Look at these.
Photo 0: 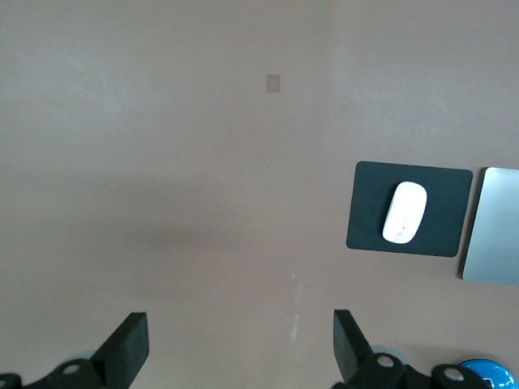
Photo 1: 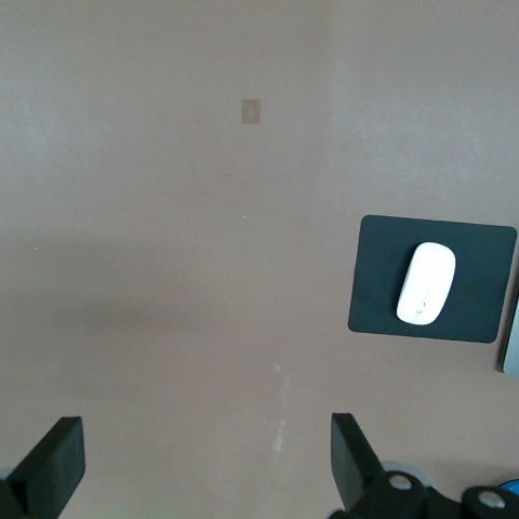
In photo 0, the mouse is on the right.
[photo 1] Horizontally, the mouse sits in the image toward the right.
